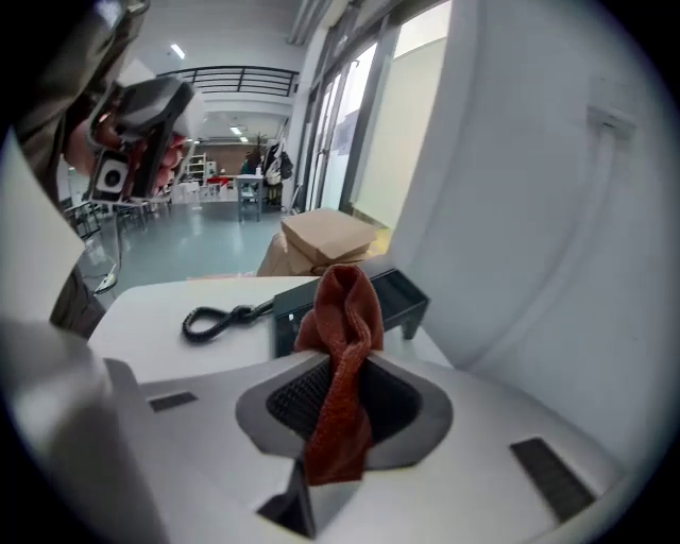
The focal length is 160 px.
Q: distance from camera to the point at (198, 213)? Roughly is fine. Tell me briefly.
A: Looks like 247 centimetres.
Q: How far back from the lens is the point at (286, 251)? Roughly is fine. Tell me briefly.
A: Somewhere near 50 centimetres.
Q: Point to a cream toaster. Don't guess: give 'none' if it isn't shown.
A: none
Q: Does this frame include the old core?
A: No
Q: Find the cloth. Give the pixel, then the depth in centimeters. Don't guess: give 'none' if it isn't shown.
A: (343, 318), 10 centimetres
